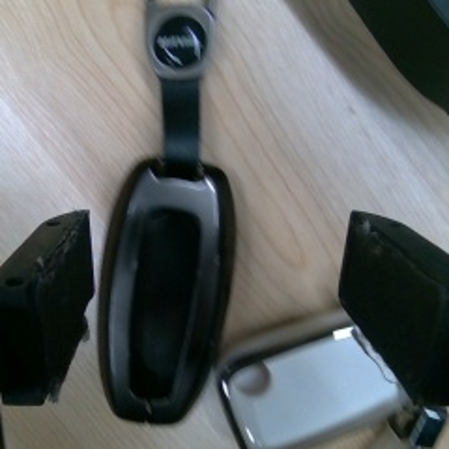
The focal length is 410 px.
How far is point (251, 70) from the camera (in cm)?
12.7
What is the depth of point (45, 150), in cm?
13.2
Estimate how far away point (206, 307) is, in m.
0.122
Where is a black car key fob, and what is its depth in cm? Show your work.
Location: (169, 246)
Endpoints: (115, 206), (232, 221)
Size in the image = √((232 − 115)² + (221 − 206)²) = 118 px
Actual size ≈ 3.5 cm
Depth = focal length × actual size ÷ size in the image = 410 × 3.5 ÷ 118 = 12.2 cm
